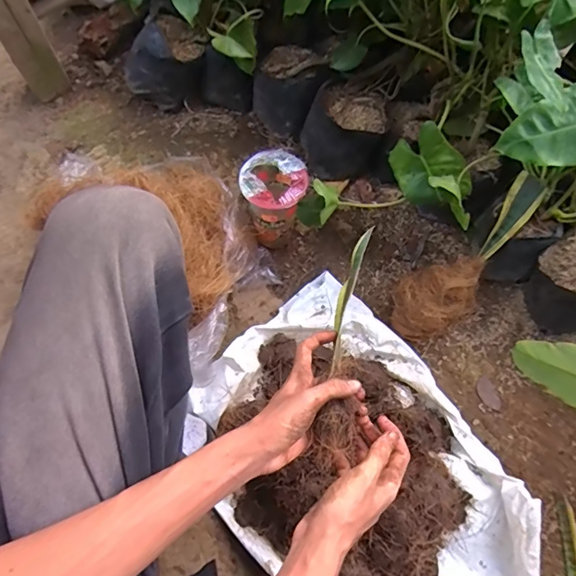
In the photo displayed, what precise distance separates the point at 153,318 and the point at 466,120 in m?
0.539

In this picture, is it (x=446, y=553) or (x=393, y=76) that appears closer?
(x=446, y=553)

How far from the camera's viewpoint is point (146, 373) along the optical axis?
1.179 ft

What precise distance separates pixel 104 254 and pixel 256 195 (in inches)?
12.56

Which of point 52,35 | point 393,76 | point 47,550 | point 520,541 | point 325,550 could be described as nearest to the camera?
point 47,550

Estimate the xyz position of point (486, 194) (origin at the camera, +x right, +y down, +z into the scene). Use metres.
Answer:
(0.317, -0.149, 0.730)

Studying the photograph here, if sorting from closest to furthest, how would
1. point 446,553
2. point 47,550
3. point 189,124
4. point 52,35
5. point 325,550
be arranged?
point 47,550
point 325,550
point 446,553
point 189,124
point 52,35

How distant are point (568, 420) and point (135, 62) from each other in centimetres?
88.6

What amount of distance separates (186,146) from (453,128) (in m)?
0.454

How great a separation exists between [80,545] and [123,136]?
0.703 m

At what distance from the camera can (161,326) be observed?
0.363 meters

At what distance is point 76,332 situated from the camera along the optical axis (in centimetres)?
33.2

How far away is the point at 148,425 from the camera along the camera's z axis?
0.373 m

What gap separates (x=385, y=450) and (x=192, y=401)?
326 millimetres

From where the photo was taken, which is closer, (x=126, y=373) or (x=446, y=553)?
(x=126, y=373)

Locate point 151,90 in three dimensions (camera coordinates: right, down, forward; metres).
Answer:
(-0.237, -0.343, 0.798)

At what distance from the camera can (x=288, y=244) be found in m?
0.757

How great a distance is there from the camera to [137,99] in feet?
2.782

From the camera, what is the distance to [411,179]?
0.628 metres

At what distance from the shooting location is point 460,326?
2.330 ft

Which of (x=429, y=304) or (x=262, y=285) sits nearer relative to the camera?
(x=429, y=304)

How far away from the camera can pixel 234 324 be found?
711mm

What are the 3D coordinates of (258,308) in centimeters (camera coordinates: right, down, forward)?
(-4.6, 3.3, 72.0)
